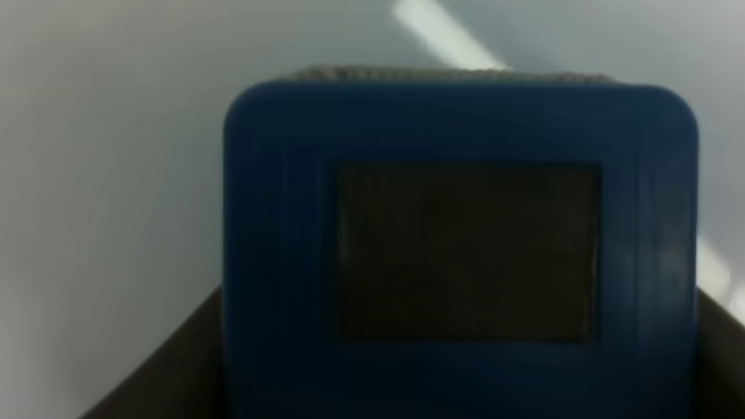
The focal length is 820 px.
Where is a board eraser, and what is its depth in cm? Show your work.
Pixel: (461, 258)
Opposite edges: (225, 270), (694, 270)
Apparent size = 694 − 225 = 469 px
Actual size ≈ 5.3 cm
Depth = focal length × actual size ÷ apparent size = 820 × 5.3 ÷ 469 = 9.3 cm
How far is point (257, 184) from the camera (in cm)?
9.2
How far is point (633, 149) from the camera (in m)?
0.092
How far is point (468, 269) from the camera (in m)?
0.093
